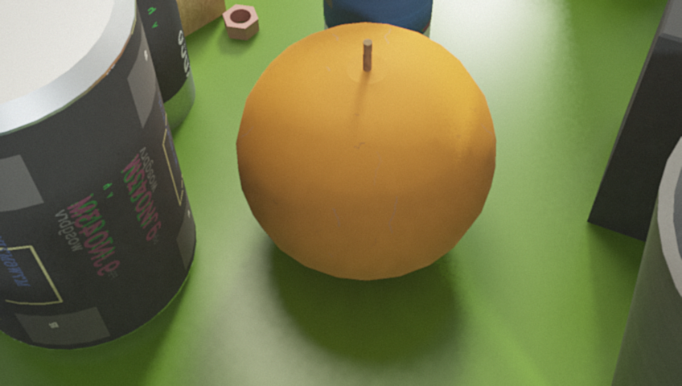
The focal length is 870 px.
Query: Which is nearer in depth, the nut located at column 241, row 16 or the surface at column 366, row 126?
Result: the surface at column 366, row 126
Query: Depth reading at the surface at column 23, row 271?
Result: 9.1 inches
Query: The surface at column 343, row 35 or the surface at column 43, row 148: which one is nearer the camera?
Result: the surface at column 43, row 148
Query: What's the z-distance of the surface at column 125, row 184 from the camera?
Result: 8.9 inches
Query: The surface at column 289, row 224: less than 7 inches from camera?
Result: no
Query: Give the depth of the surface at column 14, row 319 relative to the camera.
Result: 10.1 inches
